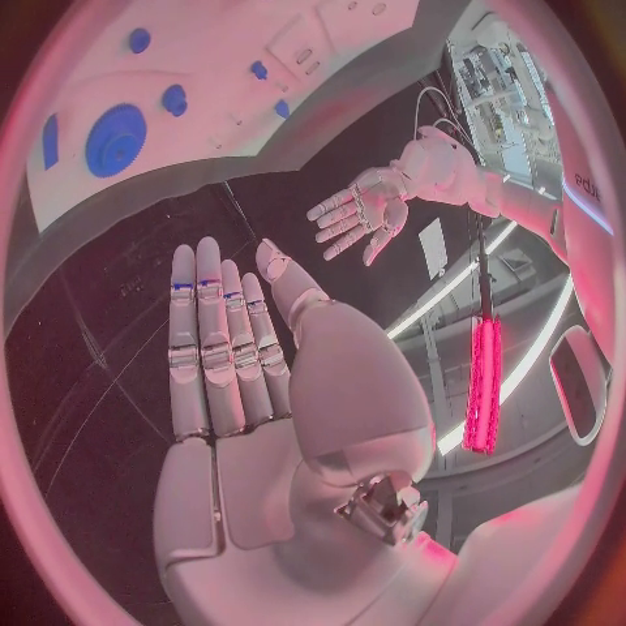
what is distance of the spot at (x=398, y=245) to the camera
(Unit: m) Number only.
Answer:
1.032
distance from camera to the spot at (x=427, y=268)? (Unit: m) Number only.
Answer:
1.094
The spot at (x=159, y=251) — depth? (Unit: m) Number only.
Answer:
0.512
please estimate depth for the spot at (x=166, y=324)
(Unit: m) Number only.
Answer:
0.561
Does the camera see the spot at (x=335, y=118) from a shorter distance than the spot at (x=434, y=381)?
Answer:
Yep.
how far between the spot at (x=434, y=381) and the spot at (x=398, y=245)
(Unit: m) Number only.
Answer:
1.987
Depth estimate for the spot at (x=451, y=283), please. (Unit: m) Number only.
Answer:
2.067
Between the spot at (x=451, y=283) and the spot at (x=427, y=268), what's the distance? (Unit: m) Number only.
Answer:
1.593
